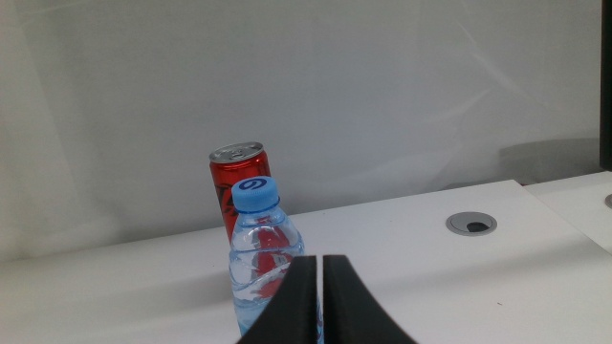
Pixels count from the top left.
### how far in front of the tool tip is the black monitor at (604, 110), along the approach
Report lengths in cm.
30

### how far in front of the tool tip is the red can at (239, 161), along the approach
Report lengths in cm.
28

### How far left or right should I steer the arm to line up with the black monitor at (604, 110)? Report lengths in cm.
27 to the right

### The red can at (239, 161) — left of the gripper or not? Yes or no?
yes

